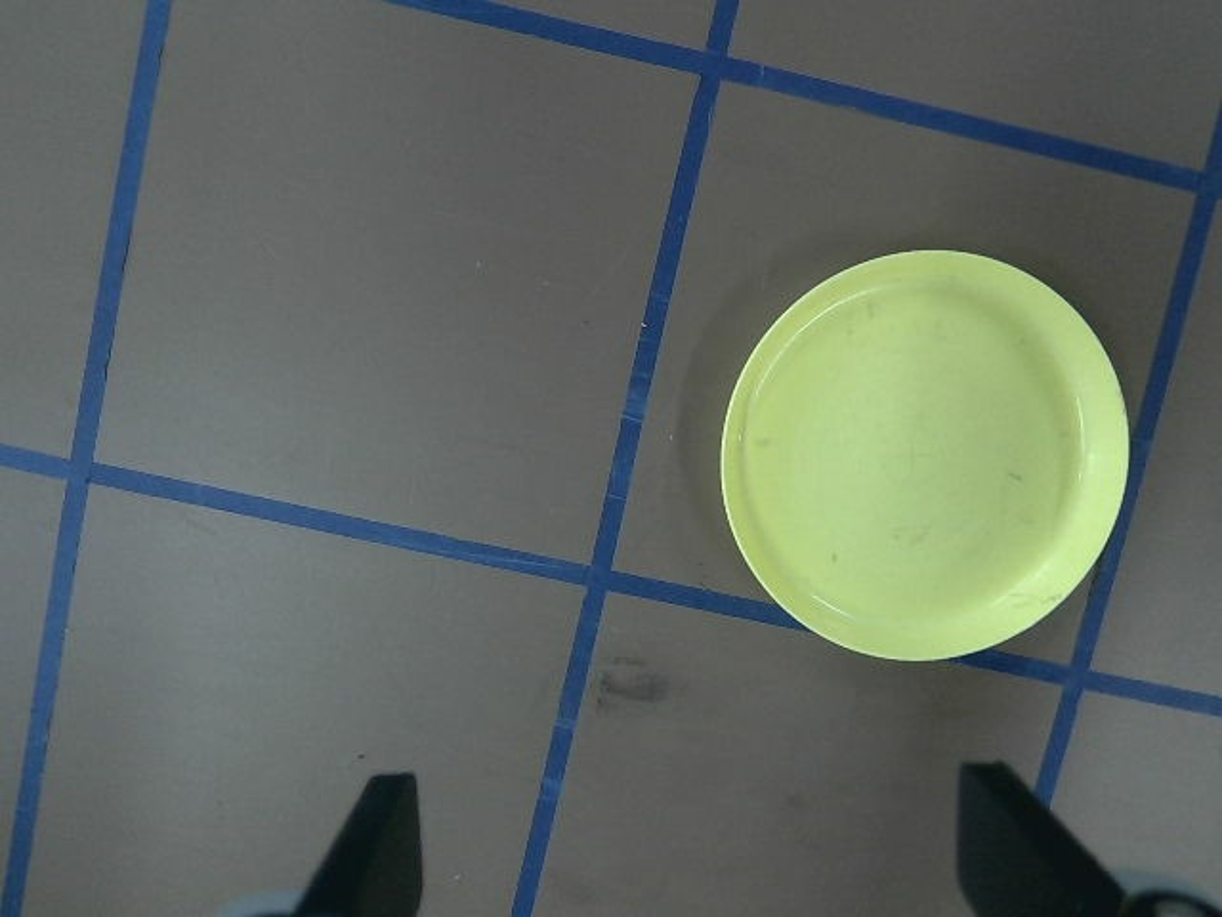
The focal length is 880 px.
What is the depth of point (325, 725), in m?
0.420
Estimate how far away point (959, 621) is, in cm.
41.2
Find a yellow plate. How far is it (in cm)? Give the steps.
Pixel: (928, 453)
Edge pixels: (925, 251), (925, 661)
Size in the image = 661 - 251 = 410 px
Real size ≈ 18.6 cm
Depth = focal length · real size / size in the image = 880 · 18.6 / 410 = 39.9 cm
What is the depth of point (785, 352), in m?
0.398
